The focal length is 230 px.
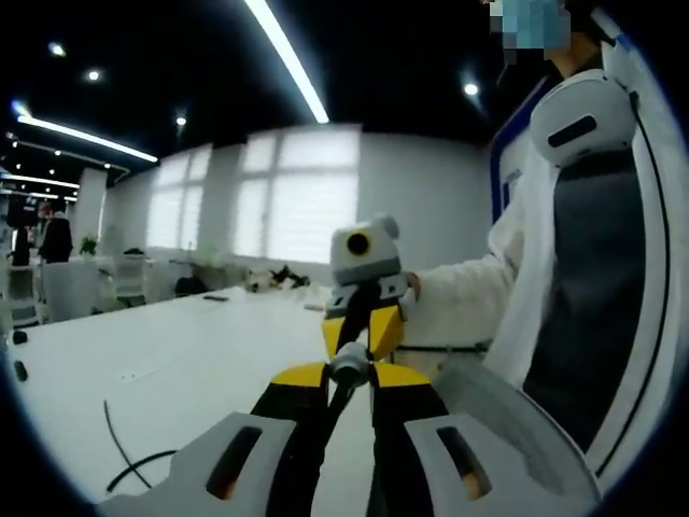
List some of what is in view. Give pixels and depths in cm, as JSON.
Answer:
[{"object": "gland", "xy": [348, 363], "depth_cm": 10.8}]

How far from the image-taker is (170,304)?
3.182 ft

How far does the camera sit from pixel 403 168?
8.099 ft

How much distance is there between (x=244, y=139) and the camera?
8.876ft

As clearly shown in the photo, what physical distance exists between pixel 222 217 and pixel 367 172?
2.011m

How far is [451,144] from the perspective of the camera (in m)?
2.381

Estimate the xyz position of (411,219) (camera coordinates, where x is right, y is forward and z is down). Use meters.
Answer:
(0.727, 2.477, -0.470)

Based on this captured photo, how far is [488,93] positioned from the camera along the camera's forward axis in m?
1.594

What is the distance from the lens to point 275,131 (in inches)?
104.31

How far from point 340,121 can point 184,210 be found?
105.20 inches

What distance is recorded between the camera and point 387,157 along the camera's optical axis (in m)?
2.487

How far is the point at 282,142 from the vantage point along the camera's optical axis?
8.657ft

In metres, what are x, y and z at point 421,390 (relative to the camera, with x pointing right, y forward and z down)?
(0.029, 0.076, 0.051)

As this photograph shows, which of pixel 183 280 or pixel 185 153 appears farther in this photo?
pixel 185 153

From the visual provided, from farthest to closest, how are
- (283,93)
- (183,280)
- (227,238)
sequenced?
(227,238)
(283,93)
(183,280)

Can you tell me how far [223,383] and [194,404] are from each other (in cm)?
11.7

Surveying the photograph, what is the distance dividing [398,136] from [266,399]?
2.944 meters

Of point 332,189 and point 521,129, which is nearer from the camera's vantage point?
point 521,129
